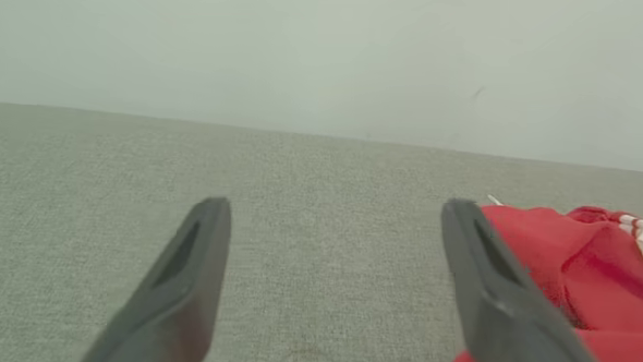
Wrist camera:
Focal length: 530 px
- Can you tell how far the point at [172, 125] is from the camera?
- 43.3 centimeters
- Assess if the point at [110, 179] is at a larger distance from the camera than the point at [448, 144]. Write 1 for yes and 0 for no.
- 0
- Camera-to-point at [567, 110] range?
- 65.2 centimeters
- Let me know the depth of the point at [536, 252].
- 26.0 centimeters
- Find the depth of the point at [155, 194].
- 32.7 centimeters
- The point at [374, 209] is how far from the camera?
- 34.3 centimeters
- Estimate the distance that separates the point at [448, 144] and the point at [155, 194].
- 43.3 centimeters
